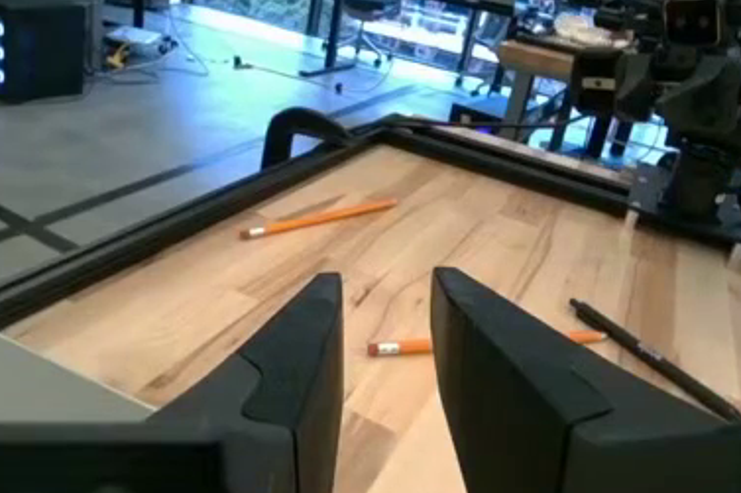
(1) What move in the gripper's own frame would carry the fingertips to the black pen at pixel (586, 311)? Use a full sentence.
Solution: The three-part move needed to put the fingertips on the black pen at pixel (586, 311) is 18.9cm right, 20.0cm down and 32.9cm forward.
